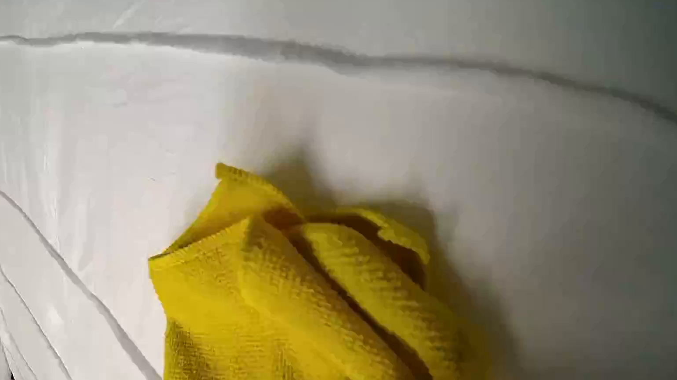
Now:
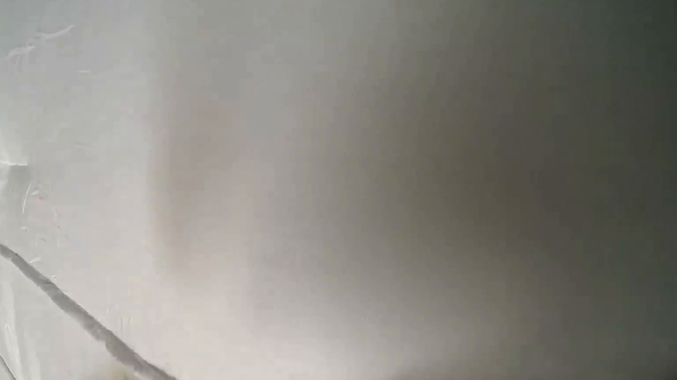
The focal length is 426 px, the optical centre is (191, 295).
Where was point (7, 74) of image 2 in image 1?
out of view
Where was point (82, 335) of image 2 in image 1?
[200, 93]
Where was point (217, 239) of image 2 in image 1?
out of view
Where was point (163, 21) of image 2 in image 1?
out of view
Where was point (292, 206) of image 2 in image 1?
out of view
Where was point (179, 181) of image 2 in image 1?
out of view
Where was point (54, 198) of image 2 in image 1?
out of view
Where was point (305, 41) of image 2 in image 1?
out of view
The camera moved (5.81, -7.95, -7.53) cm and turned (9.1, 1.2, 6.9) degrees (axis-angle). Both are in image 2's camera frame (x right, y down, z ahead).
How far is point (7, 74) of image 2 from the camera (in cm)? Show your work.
In image 1: out of view, so can't triangulate
Depth ≈ 26.8 cm
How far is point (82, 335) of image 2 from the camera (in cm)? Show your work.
In image 1: (200, 93)
Lens distortion: small
Corrected for the turn = (200, 93) rotated by (-9.1, -1.2, -6.9) degrees = (172, 171)
Disparity in y = 171 - 335 = -164 px
Pixels from centre = 171 - 295 = -124 px
Depth = (focal length × move down - pixels from centre × move ahead) / disparity = (426 × (-7.95) - (-124) × (-7.53)) / (-164) = (-3386.7 - 933.72) / (-164) = -4320.42 / (-164) = 26.3 cm
